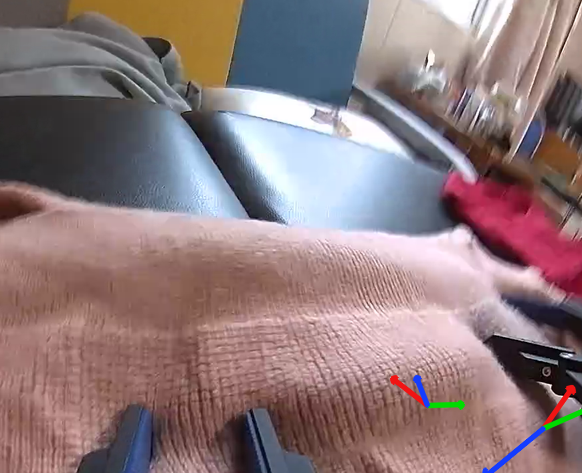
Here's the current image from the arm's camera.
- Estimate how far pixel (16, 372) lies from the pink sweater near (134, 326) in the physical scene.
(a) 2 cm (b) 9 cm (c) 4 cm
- c
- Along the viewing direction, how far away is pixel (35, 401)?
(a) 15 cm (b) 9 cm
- b
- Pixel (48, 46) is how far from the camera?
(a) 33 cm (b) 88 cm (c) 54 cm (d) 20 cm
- c
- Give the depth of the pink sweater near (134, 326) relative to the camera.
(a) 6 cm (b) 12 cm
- b
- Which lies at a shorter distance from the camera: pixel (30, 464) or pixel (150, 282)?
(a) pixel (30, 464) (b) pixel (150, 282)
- a
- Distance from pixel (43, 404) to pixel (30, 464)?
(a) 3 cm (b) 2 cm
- b
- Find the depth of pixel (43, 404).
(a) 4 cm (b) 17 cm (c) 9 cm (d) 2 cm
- c
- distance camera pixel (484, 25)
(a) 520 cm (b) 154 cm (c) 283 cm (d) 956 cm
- b
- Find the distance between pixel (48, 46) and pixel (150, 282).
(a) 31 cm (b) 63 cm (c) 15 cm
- b
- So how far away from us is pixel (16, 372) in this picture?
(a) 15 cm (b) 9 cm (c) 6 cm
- b
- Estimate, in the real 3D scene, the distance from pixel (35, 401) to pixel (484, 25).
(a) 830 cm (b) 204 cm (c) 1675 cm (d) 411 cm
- b
